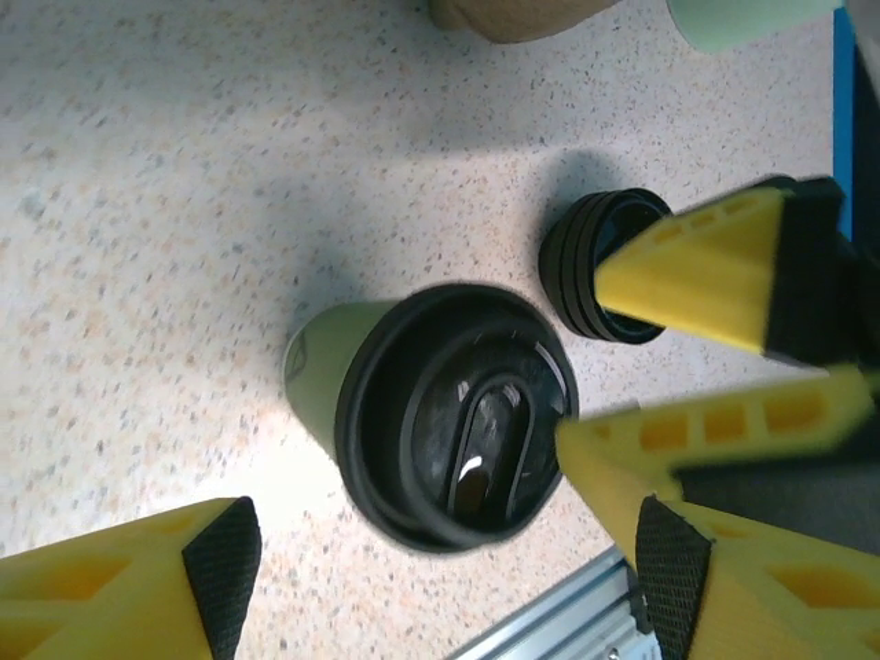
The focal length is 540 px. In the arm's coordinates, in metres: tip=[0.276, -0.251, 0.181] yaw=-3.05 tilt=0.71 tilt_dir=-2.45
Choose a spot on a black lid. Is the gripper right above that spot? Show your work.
Black lid: pixel (459, 388)
Spot straight below the gripper: (226, 377)
Offset right in the picture ≈ 0.037 m
Offset up in the picture ≈ 0.012 m (measured parallel to the ground, though from here the point appears below the landing spot)
Picture right, in the arm's axes = (cos(yaw), sin(yaw)) = (cos(-3.05), sin(-3.05)) = (-0.996, -0.091)
Picture up, in the arm's axes = (-sin(yaw), cos(yaw)) = (0.091, -0.996)
Move = offset right * picture right + offset up * picture up = 0.037 * (-0.996, -0.091) + 0.012 * (0.091, -0.996) = (-0.036, -0.015) m
Target = tip + move = (0.276, -0.251) + (-0.036, -0.015) = (0.240, -0.266) m
Distance to move = sqrt((-0.036)^2 + (-0.015)^2) = 0.039 m
Lined up (within 0.02 m)? 0.039 >= 0.02, so no
